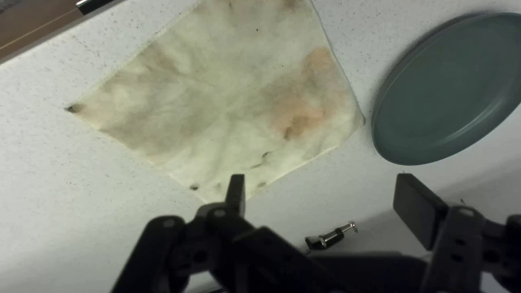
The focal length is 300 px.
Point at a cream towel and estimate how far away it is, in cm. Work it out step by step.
Position in the image: (235, 93)
Endpoints: (152, 163), (324, 31)
Apparent span = √((324 − 152)² + (163 − 31)²) = 217 px
True span ≈ 28.8 cm
Depth = focal length × true span / apparent span = 300 × 28.8 / 217 = 39.8 cm
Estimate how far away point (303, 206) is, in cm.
58.6
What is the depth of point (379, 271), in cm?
8.9
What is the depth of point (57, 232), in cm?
48.2
